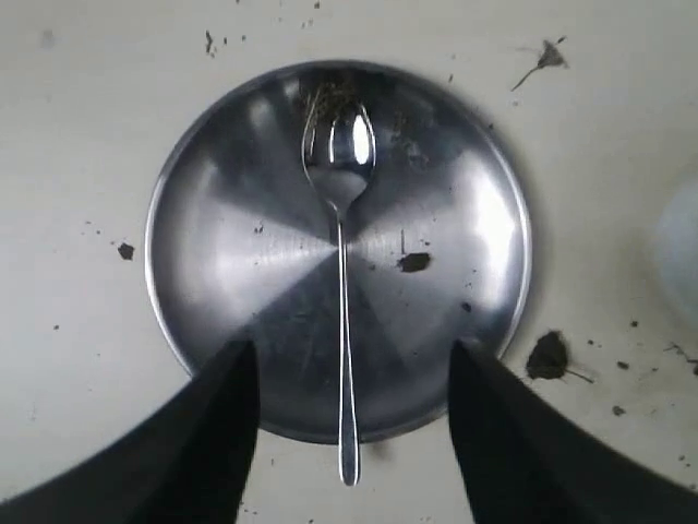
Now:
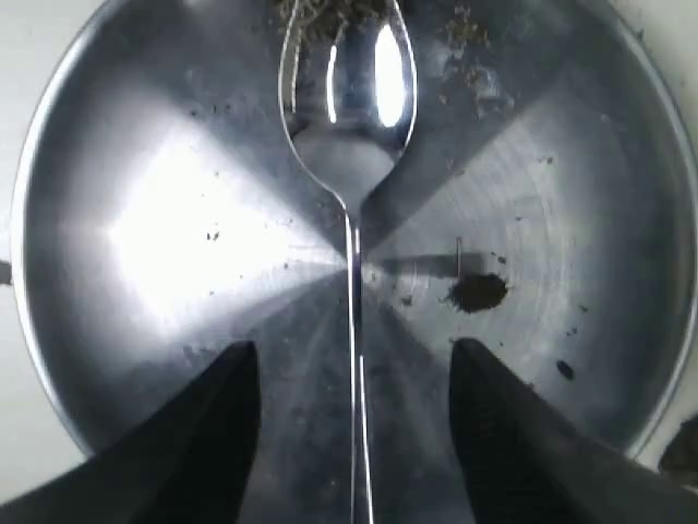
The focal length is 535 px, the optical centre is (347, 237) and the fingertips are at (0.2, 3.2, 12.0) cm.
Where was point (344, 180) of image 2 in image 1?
[337, 194]
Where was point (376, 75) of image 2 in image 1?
[354, 139]
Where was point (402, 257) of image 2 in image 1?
[370, 242]
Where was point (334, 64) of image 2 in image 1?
[332, 136]
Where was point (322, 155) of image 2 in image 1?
[325, 180]
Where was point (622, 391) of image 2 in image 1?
[494, 317]
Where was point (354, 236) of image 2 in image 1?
[342, 228]
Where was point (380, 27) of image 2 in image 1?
[355, 118]
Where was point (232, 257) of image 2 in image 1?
[270, 243]
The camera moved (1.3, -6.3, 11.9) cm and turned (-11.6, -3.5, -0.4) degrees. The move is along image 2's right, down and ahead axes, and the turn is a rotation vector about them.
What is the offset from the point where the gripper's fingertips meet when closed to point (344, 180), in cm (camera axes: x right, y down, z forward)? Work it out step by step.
Match in image 1: (337, 194)
Lens distortion: small
Corrected for the turn = (337, 194) rotated by (11.6, 3.5, 0.4) degrees = (371, 82)
Shift in y = 82 − 180 = -98 px
Pixels from centre = 82 − 237 = -155 px
Depth = (focal length × move down − pixels from centre × move ahead) / shift = (535 × (-6.3) − (-155) × 11.9) / (-98) = (-3370.5 − (-1844.5)) / (-98) = -1526 / (-98) = 15.6 cm
Right of the camera = (x − centre x) × depth / focal length = (344 − 347) × 15.6 / 535 = -0.1 cm
Down from the camera = (y − centre y) × depth / focal length = (180 − 237) × 15.6 / 535 = -1.7 cm
From the fingertips = (right, down, depth) − fingertips = (-0.1, -1.7, 15.6) − (0.2, 3.2, 12.0) = (-0.3, -4.9, 3.6) cm
Between the fingers? no
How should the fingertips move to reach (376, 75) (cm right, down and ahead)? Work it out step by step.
Match in image 1: (354, 139)
Lens distortion: small
Corrected for the turn = (354, 139) rotated by (11.6, 3.5, 0.4) degrees = (389, 21)
Shift in y = 21 − 75 = -54 px
Pixels from centre = 21 − 237 = -216 px
Depth = (focal length × move down − pixels from centre × move ahead) / shift = (535 × (-6.3) − (-216) × 11.9) / (-54) = (-3370.5 − (-2570.4)) / (-54) = -800.1 / (-54) = 14.8 cm
Right of the camera = (x − centre x) × depth / focal length = (376 − 347) × 14.8 / 535 = 0.8 cm
Down from the camera = (y − centre y) × depth / focal length = (75 − 237) × 14.8 / 535 = -4.5 cm
From the fingertips = (right, down, depth) − fingertips = (0.8, -4.5, 14.8) − (0.2, 3.2, 12.0) = (0.6, -7.7, 2.8) cm
Between the fingers? no
